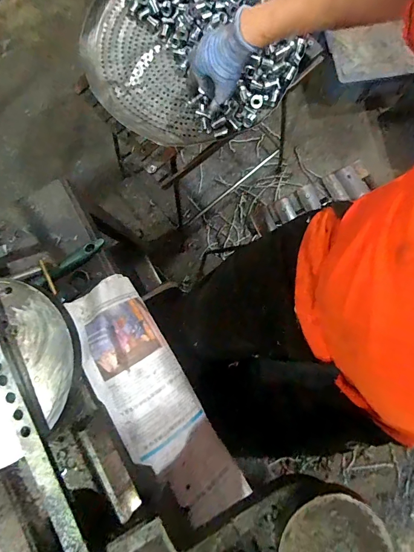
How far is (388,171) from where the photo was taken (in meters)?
1.30

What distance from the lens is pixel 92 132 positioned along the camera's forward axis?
1.40m

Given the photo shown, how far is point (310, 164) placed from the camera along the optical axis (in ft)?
4.19

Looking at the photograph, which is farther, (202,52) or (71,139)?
(71,139)

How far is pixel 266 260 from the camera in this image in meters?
0.54

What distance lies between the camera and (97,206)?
124.3 centimetres

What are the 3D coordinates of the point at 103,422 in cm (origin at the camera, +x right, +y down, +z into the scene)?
(-11.4, 15.5, 41.0)

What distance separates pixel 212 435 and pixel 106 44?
2.270 feet

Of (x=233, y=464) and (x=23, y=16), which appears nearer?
(x=233, y=464)

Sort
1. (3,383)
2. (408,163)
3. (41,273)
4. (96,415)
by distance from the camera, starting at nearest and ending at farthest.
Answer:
(3,383) < (96,415) < (41,273) < (408,163)

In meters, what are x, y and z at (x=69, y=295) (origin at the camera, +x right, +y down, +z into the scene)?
(-0.196, 0.020, 0.507)

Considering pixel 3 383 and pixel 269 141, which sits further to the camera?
pixel 269 141

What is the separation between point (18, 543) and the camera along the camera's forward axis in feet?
1.30

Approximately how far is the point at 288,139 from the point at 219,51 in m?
0.92

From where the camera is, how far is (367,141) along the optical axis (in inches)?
50.87

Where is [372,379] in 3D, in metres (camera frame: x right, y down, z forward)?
(0.163, 0.097, 0.357)

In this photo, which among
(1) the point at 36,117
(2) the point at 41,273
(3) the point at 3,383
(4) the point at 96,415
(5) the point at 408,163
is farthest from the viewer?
(1) the point at 36,117

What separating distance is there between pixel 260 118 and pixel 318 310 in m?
0.36

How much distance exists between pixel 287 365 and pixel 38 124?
1359 mm

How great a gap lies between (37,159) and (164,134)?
101.4 centimetres

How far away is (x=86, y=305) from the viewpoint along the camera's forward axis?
1.671 ft

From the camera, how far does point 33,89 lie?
1.30 meters

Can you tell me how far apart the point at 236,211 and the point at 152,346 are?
0.84 meters
